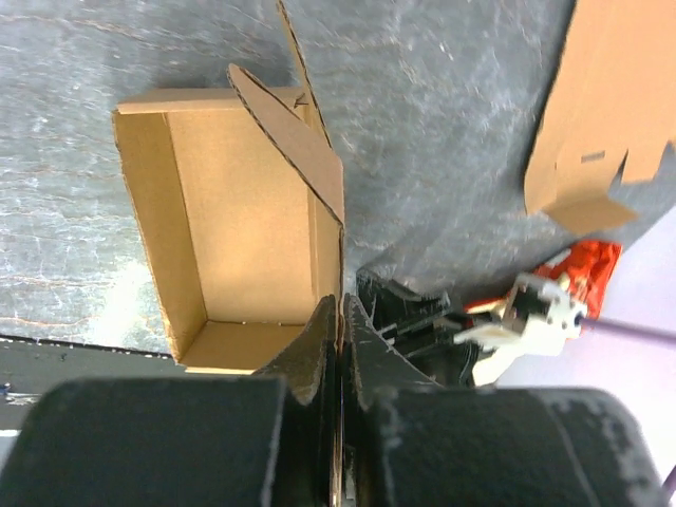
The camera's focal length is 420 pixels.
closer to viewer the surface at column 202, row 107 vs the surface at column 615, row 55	The surface at column 202, row 107
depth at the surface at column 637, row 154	42.9cm
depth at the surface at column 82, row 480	2.9cm
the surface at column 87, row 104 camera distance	23.7cm
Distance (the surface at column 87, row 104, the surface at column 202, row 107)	9.6cm
